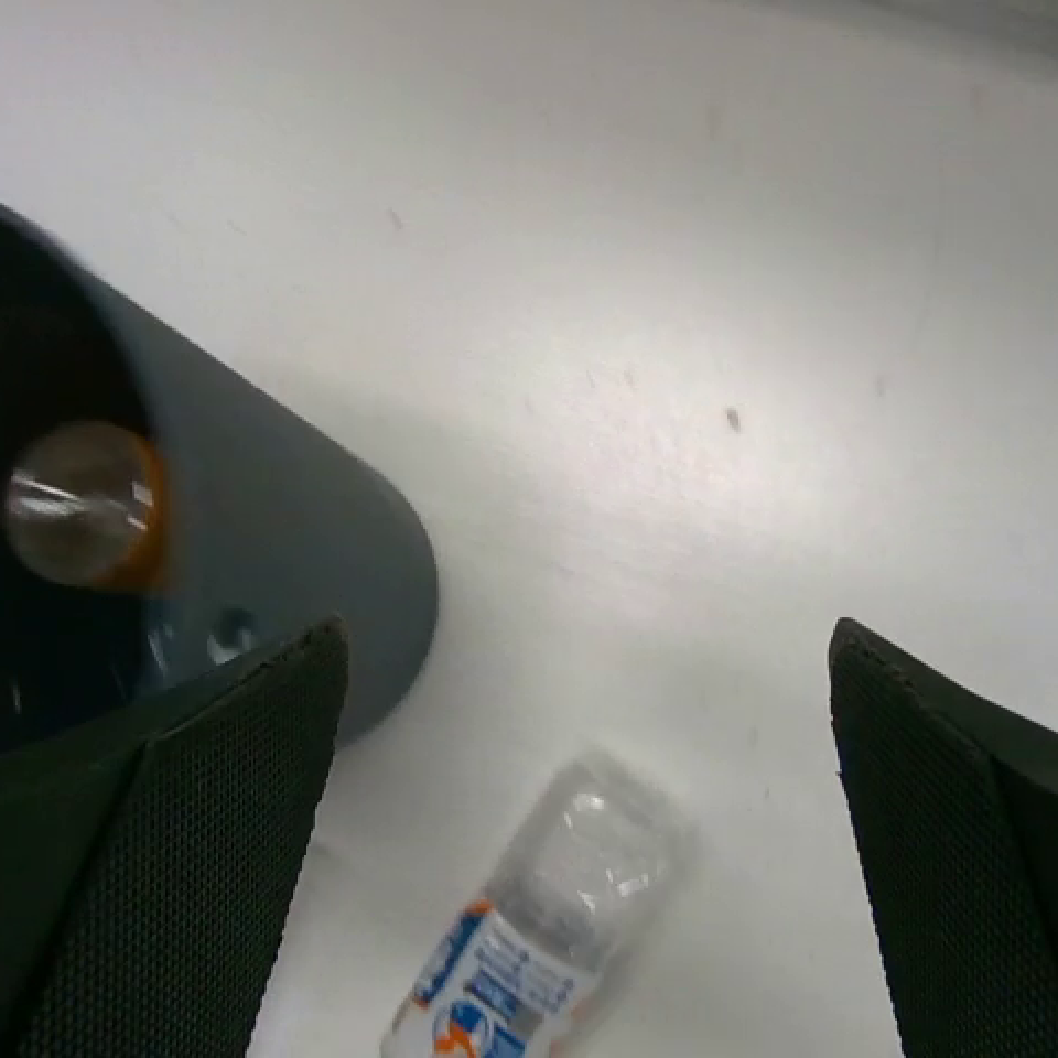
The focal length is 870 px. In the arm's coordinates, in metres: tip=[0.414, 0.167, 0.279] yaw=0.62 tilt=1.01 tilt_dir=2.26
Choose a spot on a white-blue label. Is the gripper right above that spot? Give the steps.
White-blue label: at (492, 997)
Where the gripper would land: (672, 645)
Offset right in the picture ≈ -0.068 m
Offset up in the picture ≈ -0.140 m
Picture right, in the arm's axes = (cos(yaw), sin(yaw)) = (cos(0.62), sin(0.62)) = (0.814, 0.581)
Picture up, in the arm's axes = (-sin(yaw), cos(yaw)) = (-0.581, 0.814)
Move = offset right · picture right + offset up · picture up = -0.068 · (0.814, 0.581) + (-0.140) · (-0.581, 0.814) = (0.026, -0.153) m
New position = tip + move = (0.414, 0.167) + (0.026, -0.153) = (0.440, 0.014) m
Distance to move = √(0.026² + (-0.153)²) = 0.155 m
Lined up (within 0.02 m)? 0.155 ≥ 0.02, so no
